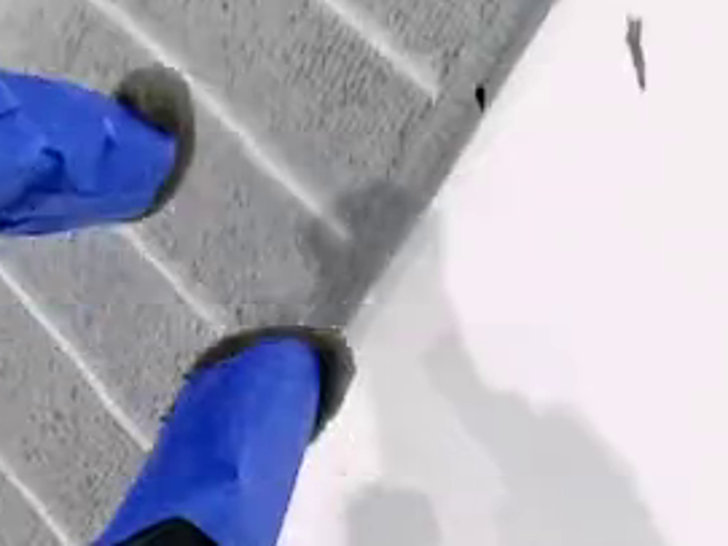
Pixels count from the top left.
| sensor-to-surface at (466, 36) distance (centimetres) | 16.5 |
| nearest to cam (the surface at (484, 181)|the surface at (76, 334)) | surface at (484, 181) |
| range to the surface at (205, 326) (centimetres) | 18.7 |
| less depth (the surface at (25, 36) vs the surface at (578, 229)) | surface at (578, 229) |
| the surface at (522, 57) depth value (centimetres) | 16.2 |
